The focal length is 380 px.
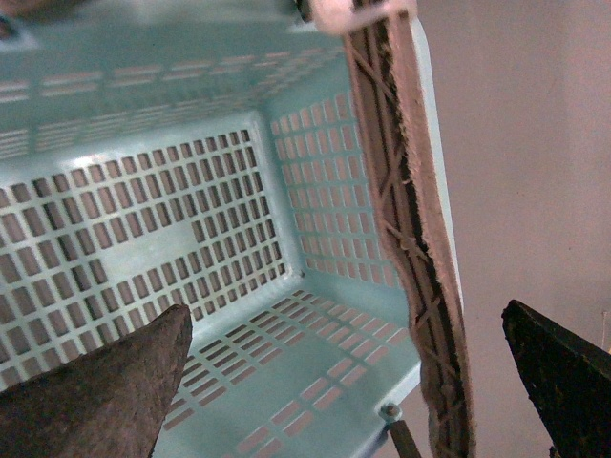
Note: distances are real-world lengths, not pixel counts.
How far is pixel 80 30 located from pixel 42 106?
7.4 centimetres

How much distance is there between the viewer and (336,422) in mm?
274

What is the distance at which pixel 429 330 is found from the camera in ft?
0.321

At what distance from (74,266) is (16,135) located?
0.404 ft

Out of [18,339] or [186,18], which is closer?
[186,18]

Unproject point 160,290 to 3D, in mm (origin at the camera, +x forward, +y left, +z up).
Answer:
(357, 136, -54)

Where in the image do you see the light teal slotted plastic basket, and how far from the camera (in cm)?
[325, 172], 36.9 cm

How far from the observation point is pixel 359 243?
36.9cm

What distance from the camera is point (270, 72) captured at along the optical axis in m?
0.277

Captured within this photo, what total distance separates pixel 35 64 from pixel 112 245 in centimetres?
20.7

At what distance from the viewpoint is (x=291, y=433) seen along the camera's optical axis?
0.272 m

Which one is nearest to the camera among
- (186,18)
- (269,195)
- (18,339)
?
(186,18)

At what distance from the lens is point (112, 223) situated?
32.9 cm

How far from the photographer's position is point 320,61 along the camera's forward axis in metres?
0.291

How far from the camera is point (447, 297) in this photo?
9.3 centimetres

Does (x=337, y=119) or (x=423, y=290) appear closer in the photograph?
(x=423, y=290)

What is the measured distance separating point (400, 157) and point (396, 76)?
0.058 ft

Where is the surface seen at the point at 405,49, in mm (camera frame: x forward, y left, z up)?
(84, -22, 41)
